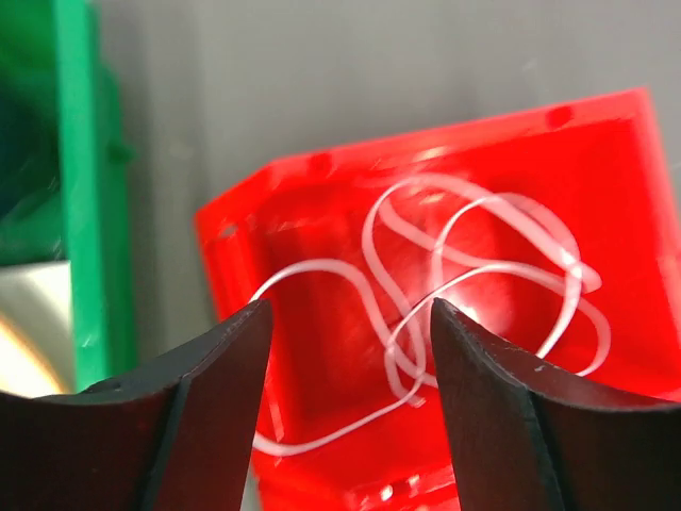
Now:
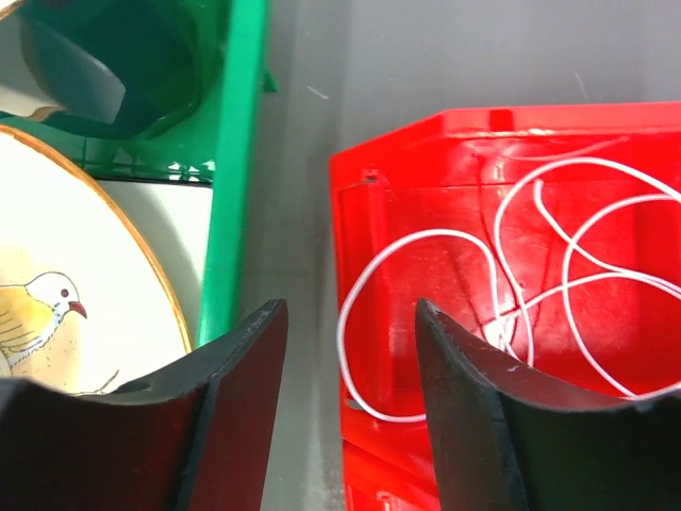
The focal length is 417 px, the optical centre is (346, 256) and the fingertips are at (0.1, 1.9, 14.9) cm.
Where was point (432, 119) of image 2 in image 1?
[261, 173]
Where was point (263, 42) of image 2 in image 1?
[97, 116]
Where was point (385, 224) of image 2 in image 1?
[254, 267]
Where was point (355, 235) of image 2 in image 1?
[229, 283]
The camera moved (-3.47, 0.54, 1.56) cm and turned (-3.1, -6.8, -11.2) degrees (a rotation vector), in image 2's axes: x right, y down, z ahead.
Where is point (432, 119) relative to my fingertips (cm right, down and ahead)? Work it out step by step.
Same point in image 1: (261, 173)
Lens distortion: small
Corrected for the turn = (261, 173) rotated by (3.1, 6.8, 11.2) degrees = (330, 141)
Parallax in x = 330 - 432 = -102 px
Pixels from centre = 330 - 346 = -16 px
Depth = (focal length * move right - pixels from centre * move ahead) / parallax = (417 * (-3.47) - (-16) * 1.56) / (-102) = (-1446.99 - (-24.96)) / (-102) = -1422.03 / (-102) = 13.9 cm
Right of the camera = (x - centre x) * depth / focal length = (432 - 346) * 13.9 / 417 = 2.9 cm
Down from the camera = (y - centre y) * depth / focal length = (119 - 256) * 13.9 / 417 = -4.6 cm
From the fingertips = (right, down, depth) - fingertips = (2.9, -4.6, 13.9) - (0.1, 1.9, 14.9) = (2.8, -6.5, -1.0) cm
Between the fingers? no
